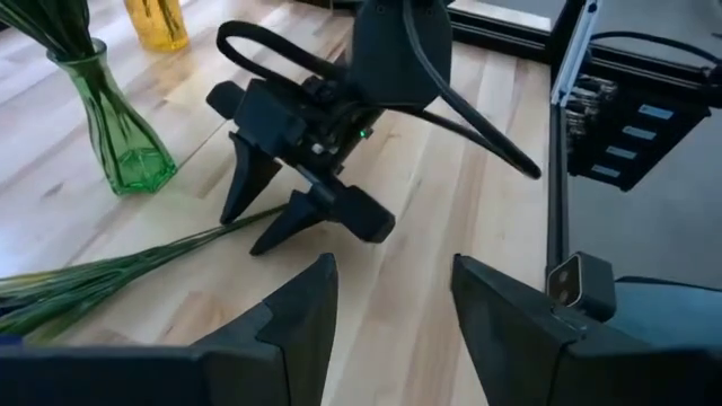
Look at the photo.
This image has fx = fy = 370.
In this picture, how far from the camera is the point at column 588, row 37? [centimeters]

49.5cm.

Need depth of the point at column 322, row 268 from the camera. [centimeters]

I'd say 9.4cm.

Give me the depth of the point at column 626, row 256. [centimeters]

The point at column 626, row 256 sits about 137.2cm away.

